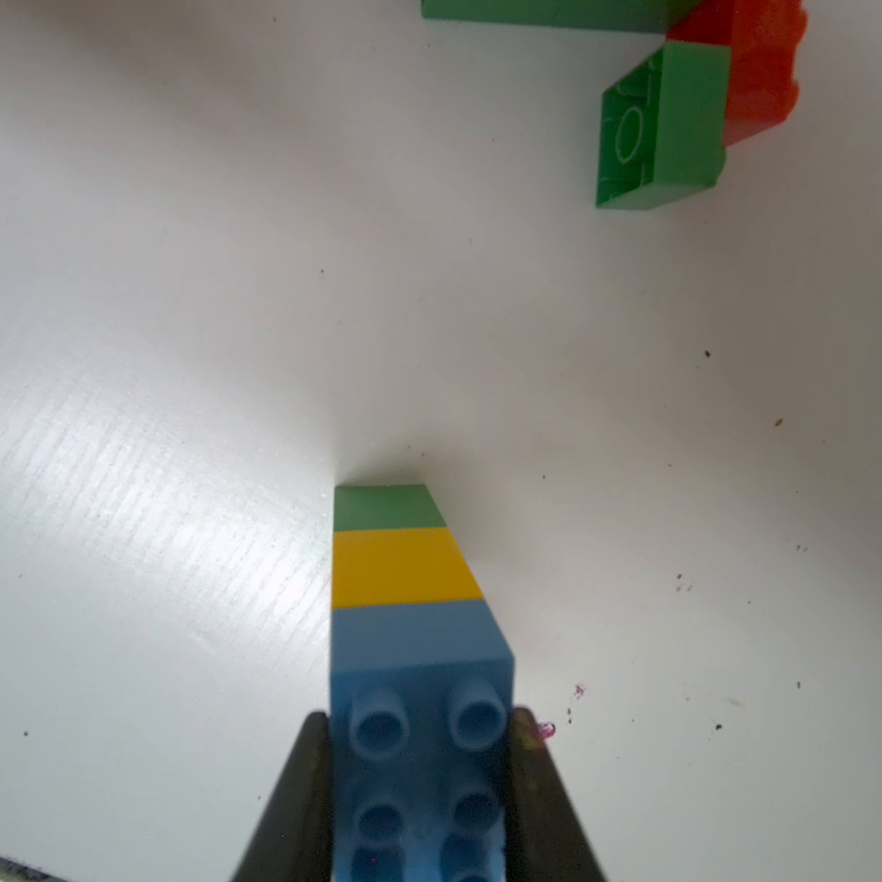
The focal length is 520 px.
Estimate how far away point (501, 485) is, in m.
0.185
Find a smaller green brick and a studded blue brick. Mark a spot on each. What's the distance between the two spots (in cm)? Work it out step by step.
Smaller green brick: at (665, 104), depth ≈ 13.3 cm
Studded blue brick: at (419, 660), depth ≈ 8.6 cm
Difference across the image ≈ 13.2 cm
Depth difference = 13.3 − 8.6 = 4.7 cm
Total distance = √(difference across the image² + depth difference²) = √(13.2² + 4.7²) = 14.0 cm
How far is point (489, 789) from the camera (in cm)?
8.6
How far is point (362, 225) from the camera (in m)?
0.158
